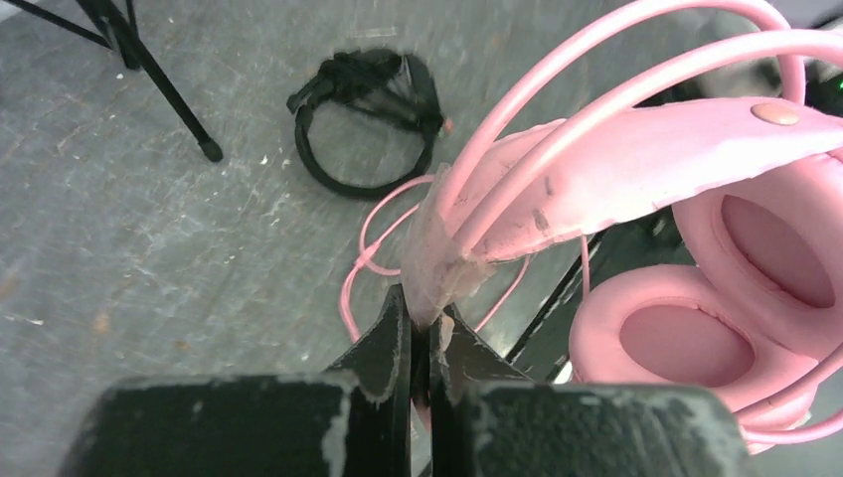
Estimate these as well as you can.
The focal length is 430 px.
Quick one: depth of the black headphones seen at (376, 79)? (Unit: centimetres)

Approximately 46.1cm.

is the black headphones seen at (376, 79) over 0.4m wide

no

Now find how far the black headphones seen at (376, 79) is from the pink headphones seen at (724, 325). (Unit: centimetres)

Roughly 38.9cm.

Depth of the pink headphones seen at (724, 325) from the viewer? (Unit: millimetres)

It's 197mm away.

